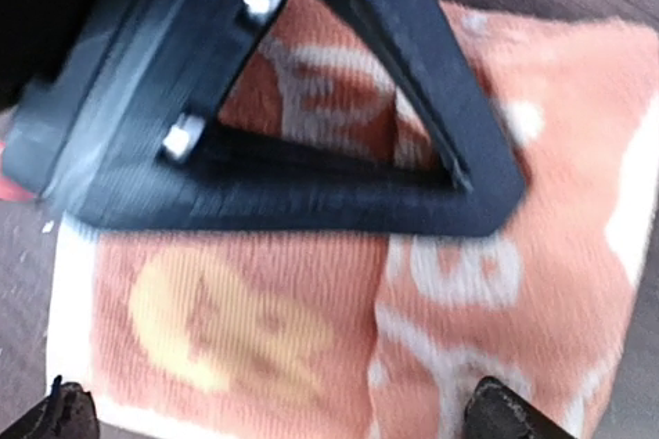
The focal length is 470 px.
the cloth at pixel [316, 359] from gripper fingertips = 0.8 inches
